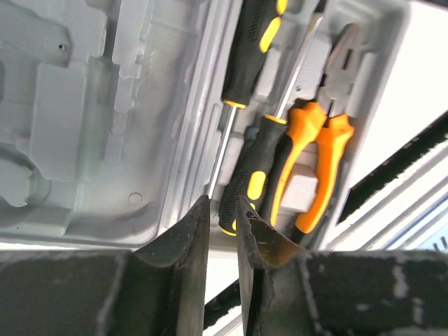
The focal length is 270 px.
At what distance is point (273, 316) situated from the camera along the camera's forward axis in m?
0.054

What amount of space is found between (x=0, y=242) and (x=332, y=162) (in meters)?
0.218

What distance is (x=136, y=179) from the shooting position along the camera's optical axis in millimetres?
173

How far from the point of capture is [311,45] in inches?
6.59

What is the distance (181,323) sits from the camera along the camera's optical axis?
0.069 meters

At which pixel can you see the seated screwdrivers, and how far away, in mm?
(255,178), 177 mm

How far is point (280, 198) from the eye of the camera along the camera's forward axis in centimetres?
19.3

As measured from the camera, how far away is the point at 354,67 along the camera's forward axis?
0.587 feet

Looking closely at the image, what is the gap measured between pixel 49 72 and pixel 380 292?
17.1 cm

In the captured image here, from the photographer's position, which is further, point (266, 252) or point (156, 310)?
point (266, 252)

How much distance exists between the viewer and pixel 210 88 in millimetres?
159

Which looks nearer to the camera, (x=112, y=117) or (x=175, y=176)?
(x=112, y=117)

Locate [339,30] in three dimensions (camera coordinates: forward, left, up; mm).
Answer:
(174, -73, 88)

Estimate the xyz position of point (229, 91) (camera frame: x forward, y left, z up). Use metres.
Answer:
(0.162, -0.002, 0.045)

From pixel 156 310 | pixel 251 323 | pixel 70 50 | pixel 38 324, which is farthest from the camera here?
pixel 70 50

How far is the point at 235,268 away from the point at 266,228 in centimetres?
14.4

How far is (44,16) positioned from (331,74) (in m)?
0.167

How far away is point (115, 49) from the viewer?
0.482ft
